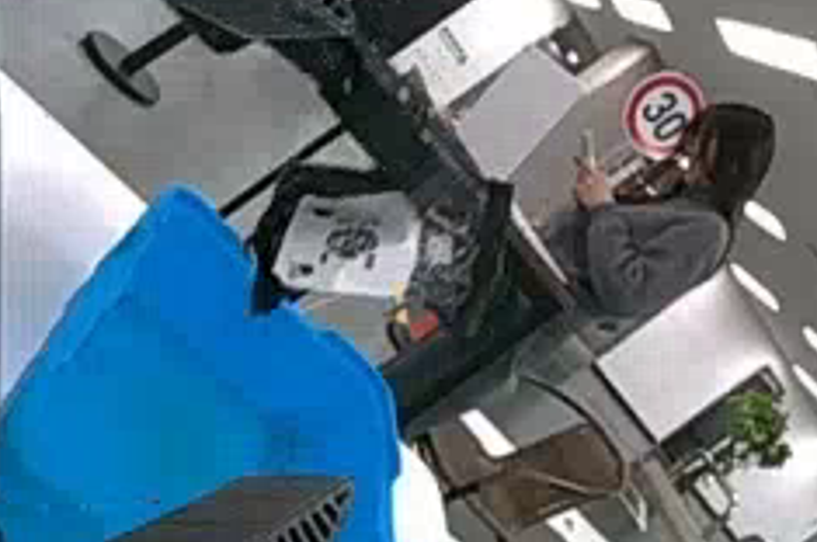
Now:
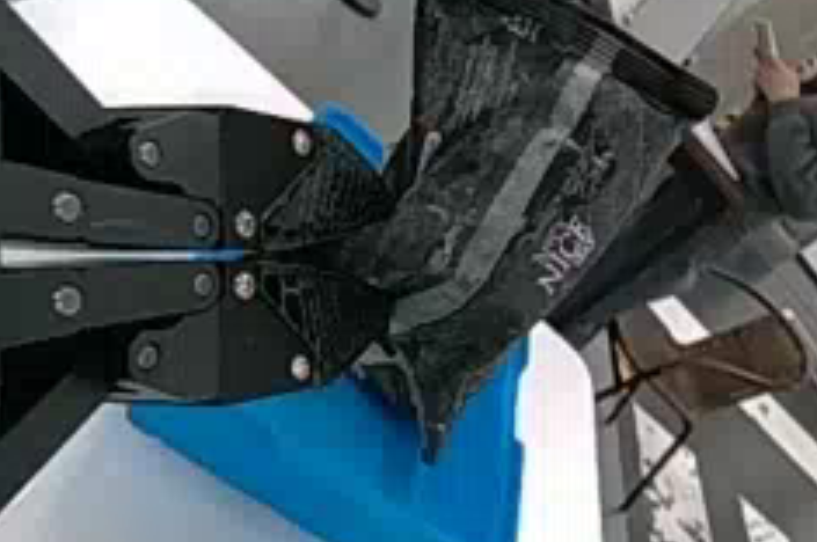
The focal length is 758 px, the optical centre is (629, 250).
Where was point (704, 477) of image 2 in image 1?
out of view
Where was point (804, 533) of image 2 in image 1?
out of view
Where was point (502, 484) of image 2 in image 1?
out of view
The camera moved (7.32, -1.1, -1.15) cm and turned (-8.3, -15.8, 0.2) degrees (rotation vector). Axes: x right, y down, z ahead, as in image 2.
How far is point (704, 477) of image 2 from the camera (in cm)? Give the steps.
Same point in image 1: out of view, so can't triangulate
Depth ≈ 310.9 cm
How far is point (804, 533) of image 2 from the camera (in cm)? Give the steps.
Same point in image 1: out of view, so can't triangulate
Depth ≈ 372.3 cm
